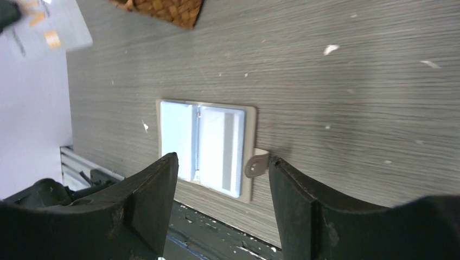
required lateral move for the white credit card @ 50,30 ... left
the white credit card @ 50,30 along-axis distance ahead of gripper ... 3.4in
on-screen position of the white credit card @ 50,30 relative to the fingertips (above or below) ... above
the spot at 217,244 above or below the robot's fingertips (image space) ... below
